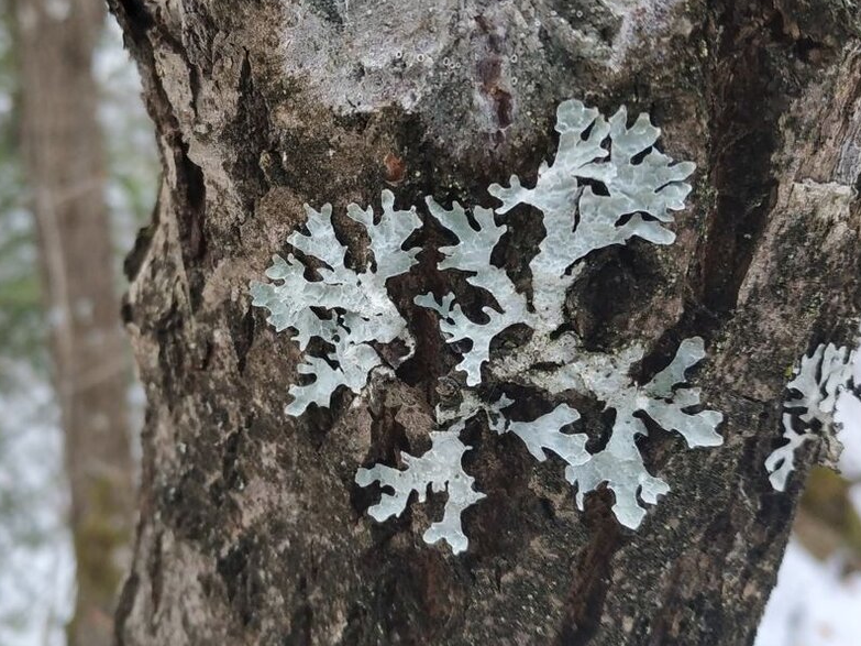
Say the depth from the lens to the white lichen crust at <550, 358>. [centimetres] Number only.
17

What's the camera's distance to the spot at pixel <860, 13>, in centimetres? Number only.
15

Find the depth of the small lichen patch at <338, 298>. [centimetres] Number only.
17

